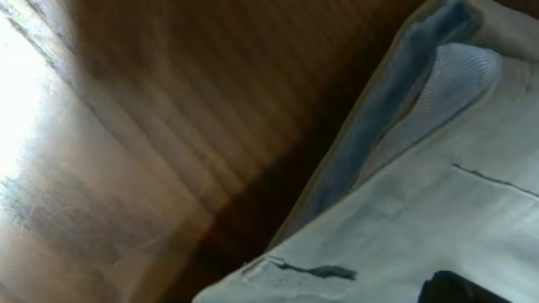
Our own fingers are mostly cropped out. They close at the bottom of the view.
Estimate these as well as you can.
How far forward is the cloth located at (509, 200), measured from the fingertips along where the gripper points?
7.0 centimetres.
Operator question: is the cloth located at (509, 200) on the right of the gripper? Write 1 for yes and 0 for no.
1
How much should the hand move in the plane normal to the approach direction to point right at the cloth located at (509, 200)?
11.2 centimetres right, then 2.4 centimetres down.
